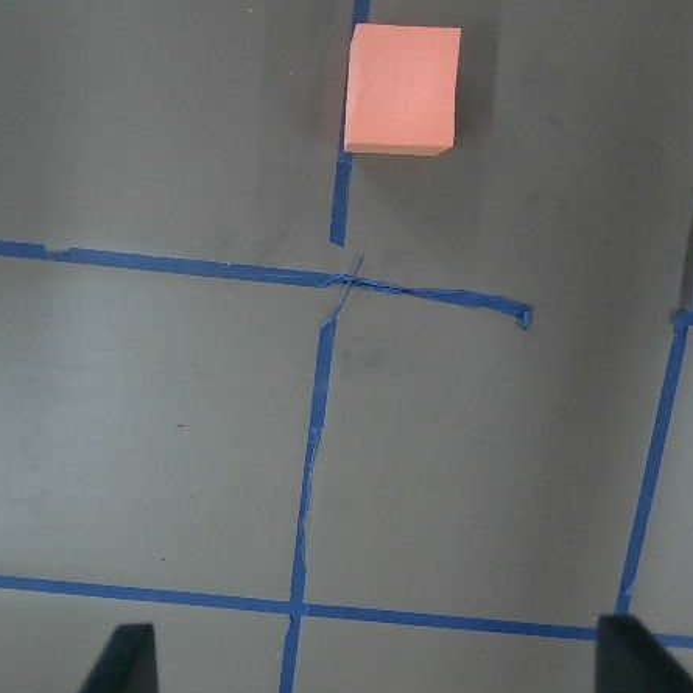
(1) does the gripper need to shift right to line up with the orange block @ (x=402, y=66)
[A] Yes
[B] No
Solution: A
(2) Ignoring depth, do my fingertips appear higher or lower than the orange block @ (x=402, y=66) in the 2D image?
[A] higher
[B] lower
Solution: B
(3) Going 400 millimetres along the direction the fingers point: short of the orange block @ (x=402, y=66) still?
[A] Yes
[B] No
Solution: B
